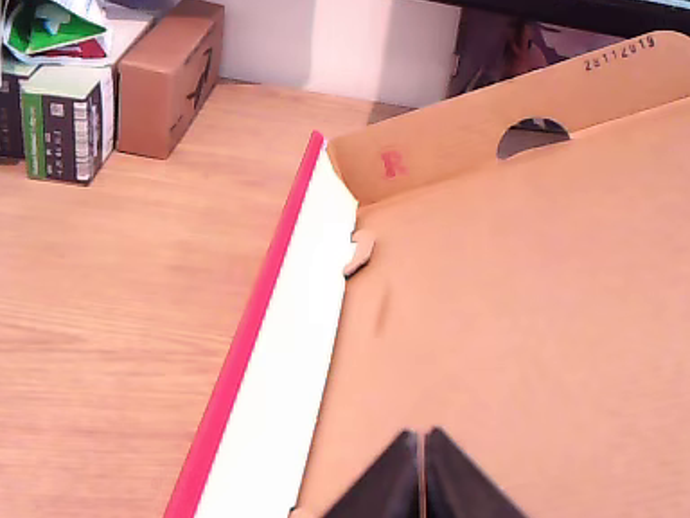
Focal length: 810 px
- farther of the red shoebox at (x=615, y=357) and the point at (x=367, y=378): The point at (x=367, y=378).
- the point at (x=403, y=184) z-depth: 44.4 cm.
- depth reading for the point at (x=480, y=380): 28.1 cm.
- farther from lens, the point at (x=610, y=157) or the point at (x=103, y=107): The point at (x=103, y=107).
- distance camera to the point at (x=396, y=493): 10.5 cm.
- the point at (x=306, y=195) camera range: 37.9 cm.
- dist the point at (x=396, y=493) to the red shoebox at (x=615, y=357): 17.8 cm.
